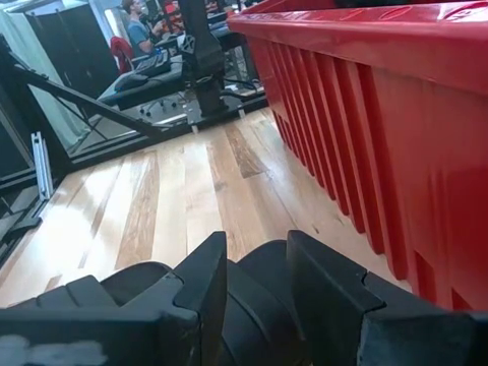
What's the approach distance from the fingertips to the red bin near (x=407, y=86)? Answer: Something like 5.1 cm.
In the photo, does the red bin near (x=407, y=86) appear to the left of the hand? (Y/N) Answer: N.
